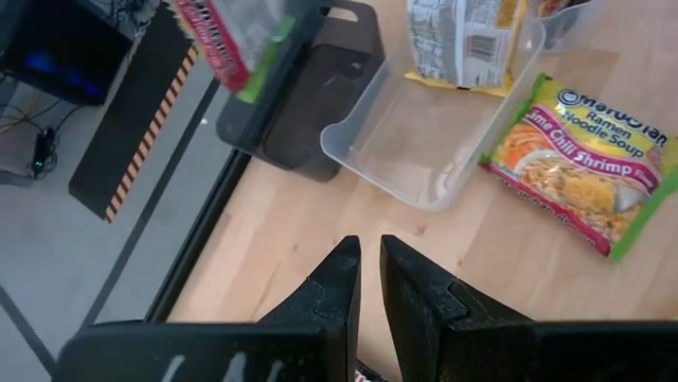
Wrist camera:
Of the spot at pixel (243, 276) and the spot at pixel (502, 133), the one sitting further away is the spot at pixel (243, 276).
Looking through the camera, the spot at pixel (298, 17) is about 411 millimetres away.
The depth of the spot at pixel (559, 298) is 304 millimetres.
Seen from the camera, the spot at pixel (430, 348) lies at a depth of 65 millimetres.
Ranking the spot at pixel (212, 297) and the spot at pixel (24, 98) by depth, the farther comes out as the spot at pixel (24, 98).
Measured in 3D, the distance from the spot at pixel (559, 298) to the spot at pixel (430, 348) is 304 millimetres.
